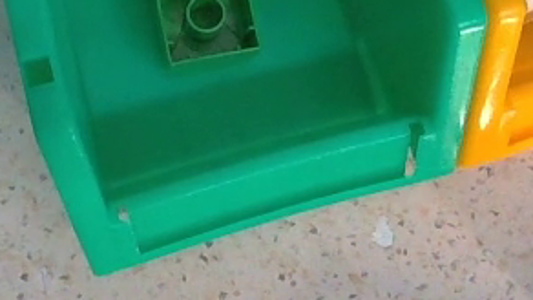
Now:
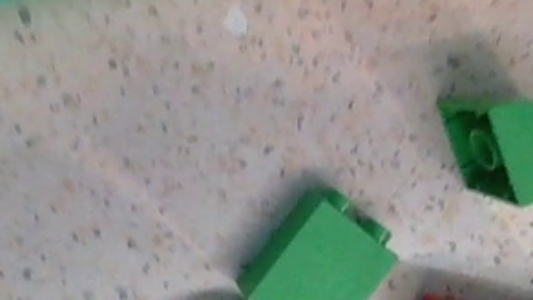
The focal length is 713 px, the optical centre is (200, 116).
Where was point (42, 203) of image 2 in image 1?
out of view
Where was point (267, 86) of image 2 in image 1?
[414, 290]
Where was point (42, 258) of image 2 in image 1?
out of view
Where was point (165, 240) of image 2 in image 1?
out of view
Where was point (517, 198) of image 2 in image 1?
out of view
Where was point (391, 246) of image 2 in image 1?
out of view
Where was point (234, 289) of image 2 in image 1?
out of view
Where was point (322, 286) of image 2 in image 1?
out of view
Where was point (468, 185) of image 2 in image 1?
out of view
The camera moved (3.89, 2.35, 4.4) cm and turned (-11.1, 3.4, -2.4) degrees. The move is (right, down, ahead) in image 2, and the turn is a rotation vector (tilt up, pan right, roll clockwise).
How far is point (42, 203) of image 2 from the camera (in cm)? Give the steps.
Same point in image 1: out of view, so can't triangulate
Depth by eye ≈ 21.5 cm
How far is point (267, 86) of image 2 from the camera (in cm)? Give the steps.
Same point in image 1: (414, 290)
Lens distortion: small
With the camera's turn undone = (414, 290) rotated by (11.1, -3.4, 2.4) degrees = (359, 155)
Disparity in x = 359 − 267 = 92 px
Pixels from centre = 359 − 200 = 159 px
Depth = (focal length × move right − pixels from centre × move ahead) ÷ disparity = (713 × 3.89 − 159 × 4.4) ÷ 92 = (2773.57 − 699.6) ÷ 92 = 2073.97 ÷ 92 = 22.5 cm
